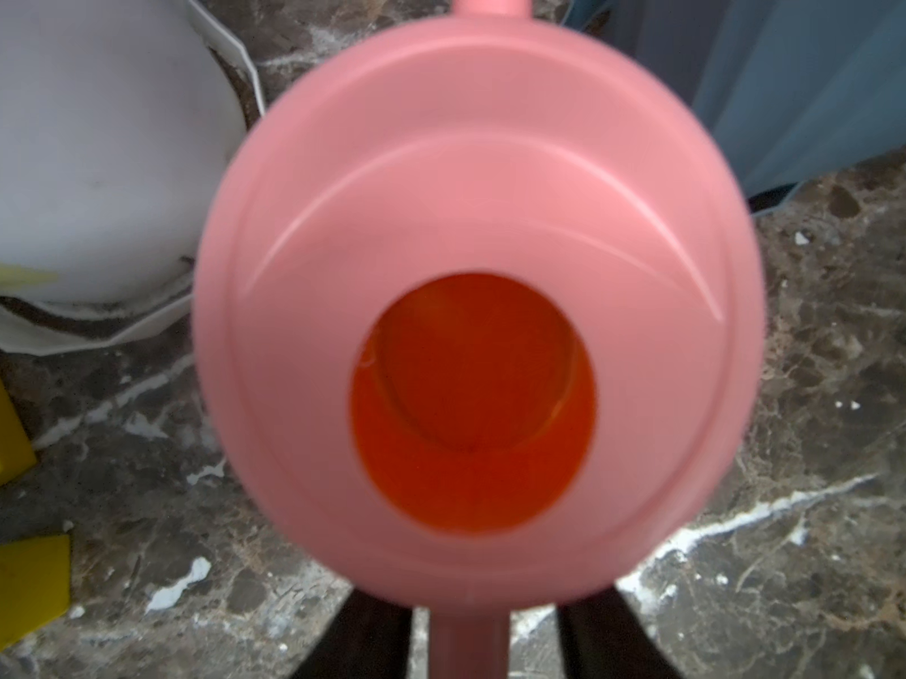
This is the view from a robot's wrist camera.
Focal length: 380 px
the yellow block @ 29,576 vertical displacement from end effector boresight, wrist camera = Down 62 millimetres.
forward end effector travel left to the yellow block @ 29,576 = 31 millimetres.
lateral correction for the yellow block @ 29,576 = Left 179 millimetres.
